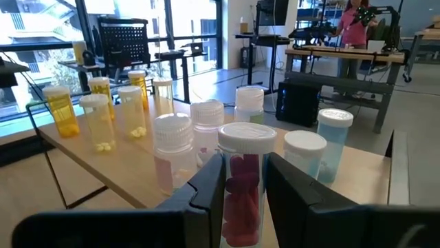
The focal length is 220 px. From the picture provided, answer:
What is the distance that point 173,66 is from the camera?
13.744ft

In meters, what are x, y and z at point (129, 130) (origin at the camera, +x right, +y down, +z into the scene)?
(-0.118, 0.007, 0.274)

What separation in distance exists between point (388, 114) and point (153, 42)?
3771mm

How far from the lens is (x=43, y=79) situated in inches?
117.64

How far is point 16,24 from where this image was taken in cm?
265.0

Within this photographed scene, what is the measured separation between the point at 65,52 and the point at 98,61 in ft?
4.514

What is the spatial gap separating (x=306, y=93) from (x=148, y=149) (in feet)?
8.391

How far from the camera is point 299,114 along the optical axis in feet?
8.869

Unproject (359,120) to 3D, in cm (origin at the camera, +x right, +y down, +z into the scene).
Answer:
(167.5, -5.4, 275.8)

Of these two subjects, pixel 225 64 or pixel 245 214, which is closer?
pixel 245 214

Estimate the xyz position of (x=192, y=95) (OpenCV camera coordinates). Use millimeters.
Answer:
(-518, -475, 3649)

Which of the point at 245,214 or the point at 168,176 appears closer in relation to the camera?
the point at 245,214

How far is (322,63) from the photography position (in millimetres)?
3391

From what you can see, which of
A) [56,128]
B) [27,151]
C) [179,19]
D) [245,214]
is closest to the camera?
[245,214]

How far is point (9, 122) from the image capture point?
2691mm

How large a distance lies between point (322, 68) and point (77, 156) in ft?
11.853

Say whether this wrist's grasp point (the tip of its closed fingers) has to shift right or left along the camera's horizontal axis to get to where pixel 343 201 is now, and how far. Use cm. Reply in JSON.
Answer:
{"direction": "right", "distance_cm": 2.3}

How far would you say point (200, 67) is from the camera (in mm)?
4925

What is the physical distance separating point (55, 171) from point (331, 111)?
0.525 m

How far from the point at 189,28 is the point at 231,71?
4.447 feet

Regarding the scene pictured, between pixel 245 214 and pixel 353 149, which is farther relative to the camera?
pixel 353 149

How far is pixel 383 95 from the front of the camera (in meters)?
2.408

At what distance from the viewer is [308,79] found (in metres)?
2.617

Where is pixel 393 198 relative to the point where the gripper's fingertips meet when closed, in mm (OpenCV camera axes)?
(94, 27, 27)

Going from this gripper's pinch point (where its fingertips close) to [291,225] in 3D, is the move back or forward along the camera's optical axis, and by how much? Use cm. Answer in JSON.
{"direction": "back", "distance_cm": 4.0}

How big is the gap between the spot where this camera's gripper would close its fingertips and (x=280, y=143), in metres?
0.163

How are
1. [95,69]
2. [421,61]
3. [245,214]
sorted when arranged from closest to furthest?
[245,214]
[95,69]
[421,61]
